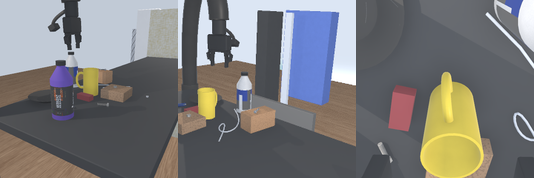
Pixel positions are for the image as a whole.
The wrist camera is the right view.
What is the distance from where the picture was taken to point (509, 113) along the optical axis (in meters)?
0.320

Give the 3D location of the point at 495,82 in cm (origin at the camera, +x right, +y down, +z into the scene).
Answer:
(7.3, -1.0, 29.5)

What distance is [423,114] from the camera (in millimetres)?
325

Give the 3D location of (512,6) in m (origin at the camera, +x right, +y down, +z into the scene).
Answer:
(0.057, -0.069, 0.171)

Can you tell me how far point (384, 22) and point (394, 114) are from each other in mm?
124

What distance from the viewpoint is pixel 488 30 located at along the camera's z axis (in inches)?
10.29

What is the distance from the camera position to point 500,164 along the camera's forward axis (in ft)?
1.228

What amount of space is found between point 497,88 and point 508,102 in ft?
0.098

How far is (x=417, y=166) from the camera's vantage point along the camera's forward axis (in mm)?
378

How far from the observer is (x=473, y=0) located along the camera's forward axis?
0.245m

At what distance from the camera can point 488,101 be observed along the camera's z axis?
31.1 centimetres

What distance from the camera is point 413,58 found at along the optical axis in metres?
0.282
